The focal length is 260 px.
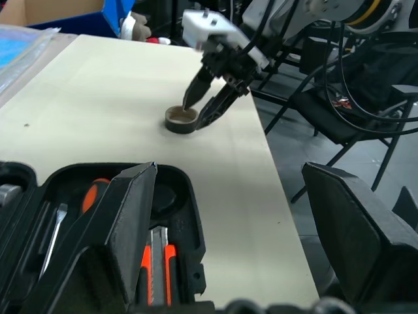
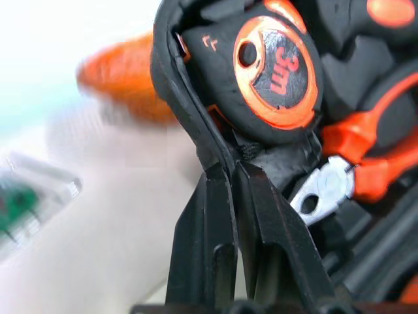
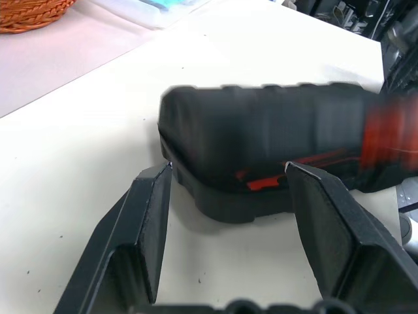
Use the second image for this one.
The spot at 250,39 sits 3.7 in from the camera.
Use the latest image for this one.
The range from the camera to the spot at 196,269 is 6.2 in.
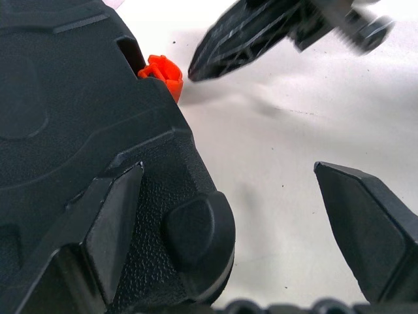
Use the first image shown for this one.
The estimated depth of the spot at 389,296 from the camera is 2.4 in.
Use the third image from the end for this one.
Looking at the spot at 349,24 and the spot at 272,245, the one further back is the spot at 349,24.
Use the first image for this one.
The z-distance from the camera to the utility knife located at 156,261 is 7.9 in.
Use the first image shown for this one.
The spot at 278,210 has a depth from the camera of 11.0 in.
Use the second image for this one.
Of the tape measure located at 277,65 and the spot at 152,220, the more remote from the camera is the spot at 152,220.
